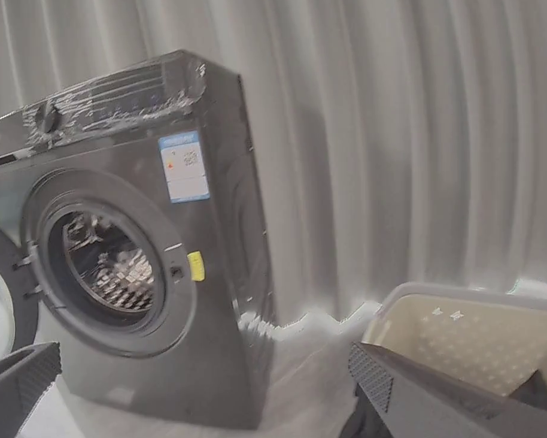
Input: Could you check if the surface at <368, 287> is closer to the camera than 73cm?
Output: No.
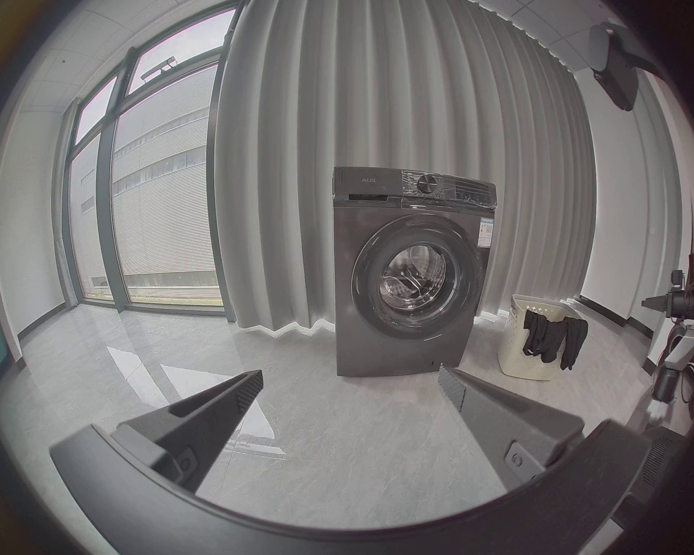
Input: Could you check if the surface at <477, 322> is closer to the camera than 51cm?
Output: No.
